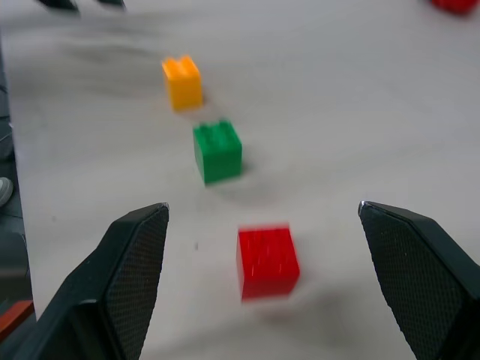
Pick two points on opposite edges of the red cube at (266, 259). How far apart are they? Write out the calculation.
Physical size ≈ 4.1 cm
Opposite edges: (262, 226), (272, 296)
Size in the image = √((272 − 262)² + (296 − 226)²) = 71 px
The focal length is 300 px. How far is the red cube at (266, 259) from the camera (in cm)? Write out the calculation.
Depth = focal length × physical size / size in the image = 300 × 4.1 / 71 = 17.3 cm
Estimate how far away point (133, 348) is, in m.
0.07
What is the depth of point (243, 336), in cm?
15.9
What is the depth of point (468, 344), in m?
0.06
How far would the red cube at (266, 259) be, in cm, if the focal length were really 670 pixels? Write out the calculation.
Depth = focal length × physical size / size in the image = 670 × 4.1 / 71 = 38.7 cm
